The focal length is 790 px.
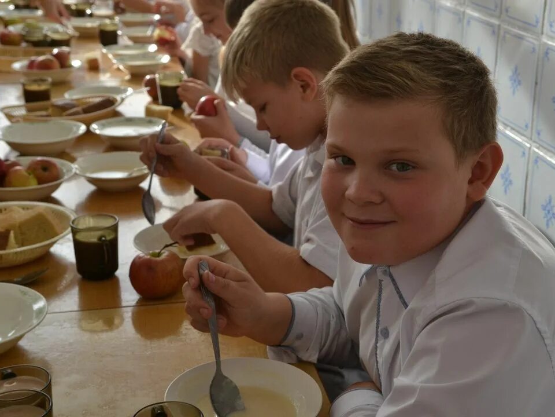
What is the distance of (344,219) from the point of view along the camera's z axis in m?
1.01

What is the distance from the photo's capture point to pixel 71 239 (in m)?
1.67

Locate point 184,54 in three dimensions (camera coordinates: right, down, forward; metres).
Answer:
(-0.43, -0.71, 3.63)

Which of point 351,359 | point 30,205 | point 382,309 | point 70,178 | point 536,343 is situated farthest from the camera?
point 70,178

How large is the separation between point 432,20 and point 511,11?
553 mm

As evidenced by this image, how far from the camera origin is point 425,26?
2352mm

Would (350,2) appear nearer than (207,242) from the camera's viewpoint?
No

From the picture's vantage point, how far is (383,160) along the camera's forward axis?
0.94 meters

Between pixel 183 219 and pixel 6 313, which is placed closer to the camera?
pixel 6 313

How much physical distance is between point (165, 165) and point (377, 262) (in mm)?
1006

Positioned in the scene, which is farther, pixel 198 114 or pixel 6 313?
pixel 198 114

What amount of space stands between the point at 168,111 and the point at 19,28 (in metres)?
1.65

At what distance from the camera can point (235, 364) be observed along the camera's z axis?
1150mm

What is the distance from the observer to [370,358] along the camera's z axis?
118 cm

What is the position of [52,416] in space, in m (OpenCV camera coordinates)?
(-0.28, 0.25, 0.97)

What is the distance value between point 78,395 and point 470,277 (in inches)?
22.3

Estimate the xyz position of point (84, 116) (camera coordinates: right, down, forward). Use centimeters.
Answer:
(-60, -28, 244)

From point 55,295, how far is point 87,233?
131 millimetres

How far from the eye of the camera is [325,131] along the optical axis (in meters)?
1.62

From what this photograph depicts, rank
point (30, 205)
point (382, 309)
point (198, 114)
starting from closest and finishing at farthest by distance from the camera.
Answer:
point (382, 309), point (30, 205), point (198, 114)

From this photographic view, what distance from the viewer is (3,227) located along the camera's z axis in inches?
60.8

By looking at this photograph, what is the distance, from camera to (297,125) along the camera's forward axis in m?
1.63

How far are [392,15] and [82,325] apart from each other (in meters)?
1.76
